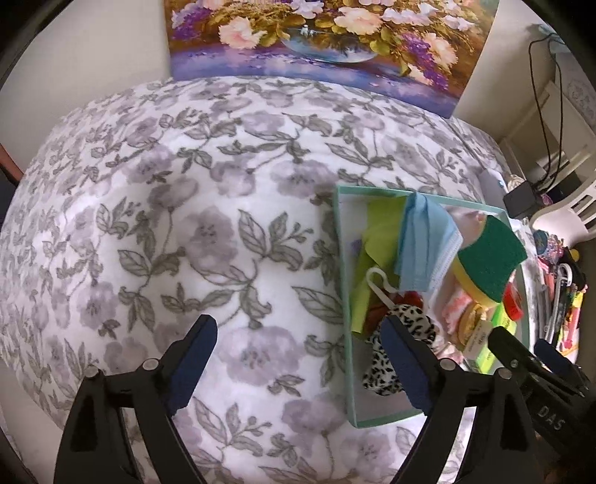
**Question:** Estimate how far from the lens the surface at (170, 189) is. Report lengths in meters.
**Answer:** About 0.24 m.

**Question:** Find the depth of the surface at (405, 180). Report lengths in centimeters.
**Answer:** Close to 27 cm.

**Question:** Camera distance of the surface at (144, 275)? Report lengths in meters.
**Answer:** Roughly 0.21 m.

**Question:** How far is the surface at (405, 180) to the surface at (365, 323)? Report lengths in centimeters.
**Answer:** Just about 20 cm.

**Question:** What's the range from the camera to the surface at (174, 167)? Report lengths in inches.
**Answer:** Approximately 10 in.

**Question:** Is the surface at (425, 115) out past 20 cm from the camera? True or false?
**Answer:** true

